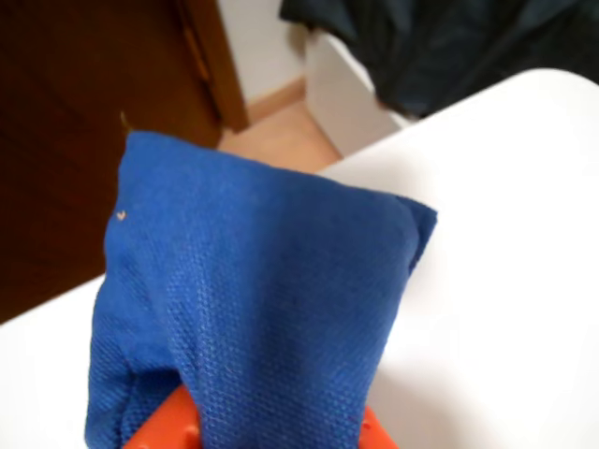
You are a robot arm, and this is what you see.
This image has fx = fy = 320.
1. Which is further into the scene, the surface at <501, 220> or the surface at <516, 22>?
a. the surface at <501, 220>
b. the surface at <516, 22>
b
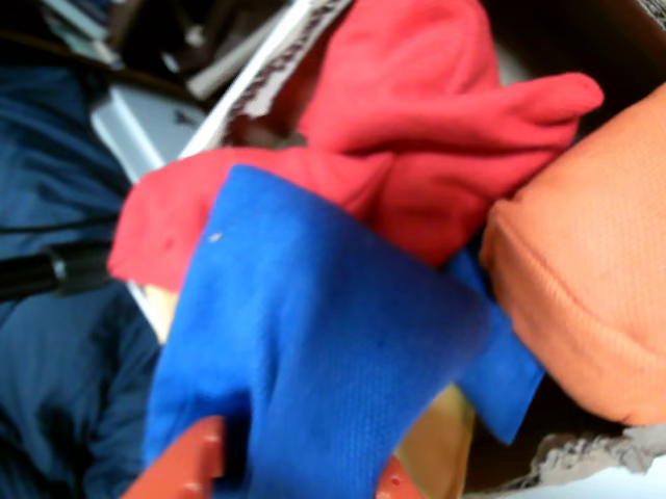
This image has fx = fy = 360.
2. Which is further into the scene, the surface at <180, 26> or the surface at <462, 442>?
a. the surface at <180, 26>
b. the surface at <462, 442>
a
